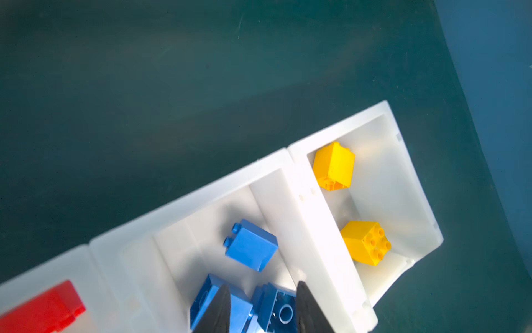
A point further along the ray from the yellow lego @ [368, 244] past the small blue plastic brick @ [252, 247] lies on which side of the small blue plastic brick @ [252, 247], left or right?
left

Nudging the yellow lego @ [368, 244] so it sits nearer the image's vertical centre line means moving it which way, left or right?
left

